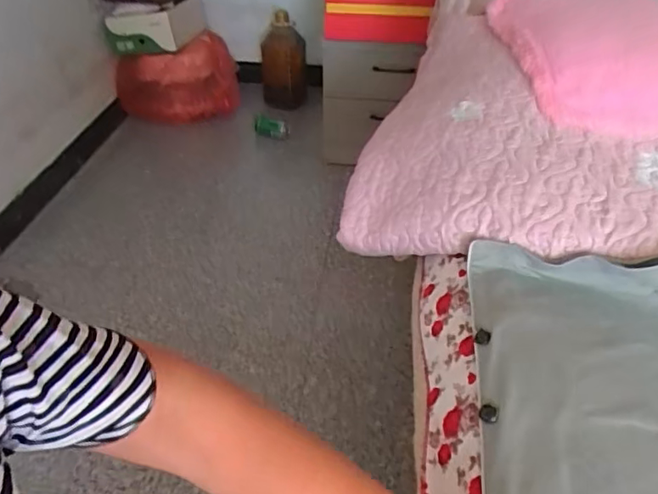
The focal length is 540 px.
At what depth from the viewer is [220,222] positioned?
137.3cm

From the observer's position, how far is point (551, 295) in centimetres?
54.1

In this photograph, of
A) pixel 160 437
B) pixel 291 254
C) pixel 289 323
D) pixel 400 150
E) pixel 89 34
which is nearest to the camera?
pixel 160 437

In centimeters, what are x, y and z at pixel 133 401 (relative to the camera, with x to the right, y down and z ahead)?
(-11.1, 8.7, 31.0)

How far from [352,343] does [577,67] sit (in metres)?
0.671

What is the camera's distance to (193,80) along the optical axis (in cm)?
163.4

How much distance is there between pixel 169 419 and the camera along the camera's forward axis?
336mm

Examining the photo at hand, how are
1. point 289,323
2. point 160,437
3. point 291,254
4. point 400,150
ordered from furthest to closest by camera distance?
point 291,254, point 289,323, point 400,150, point 160,437

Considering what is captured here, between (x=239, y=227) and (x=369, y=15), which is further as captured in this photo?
(x=239, y=227)

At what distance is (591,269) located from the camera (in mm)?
540

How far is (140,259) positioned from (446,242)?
90.5cm

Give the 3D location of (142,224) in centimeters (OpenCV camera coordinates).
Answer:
(-47.7, -5.8, 138.9)

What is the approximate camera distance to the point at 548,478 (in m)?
0.393

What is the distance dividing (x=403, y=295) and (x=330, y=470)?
84.8 centimetres

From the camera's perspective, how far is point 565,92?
26.00 inches

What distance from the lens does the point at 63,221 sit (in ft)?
4.541

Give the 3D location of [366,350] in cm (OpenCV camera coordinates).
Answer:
(7.5, 20.9, 109.3)

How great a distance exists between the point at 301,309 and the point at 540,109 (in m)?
0.682

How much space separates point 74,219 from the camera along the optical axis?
1.390m

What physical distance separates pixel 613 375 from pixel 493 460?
0.137m

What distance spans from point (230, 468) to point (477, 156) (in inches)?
17.28

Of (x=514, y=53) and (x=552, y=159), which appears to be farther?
(x=514, y=53)
